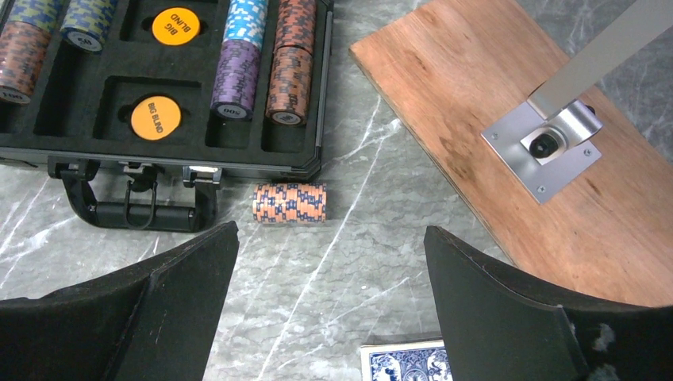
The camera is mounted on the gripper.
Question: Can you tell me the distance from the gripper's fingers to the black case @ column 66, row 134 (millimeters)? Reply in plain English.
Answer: The black case @ column 66, row 134 sits 333 millimeters from the gripper's fingertips.

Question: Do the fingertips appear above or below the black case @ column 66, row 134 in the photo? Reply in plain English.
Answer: In the photo, the fingertips are below the black case @ column 66, row 134.

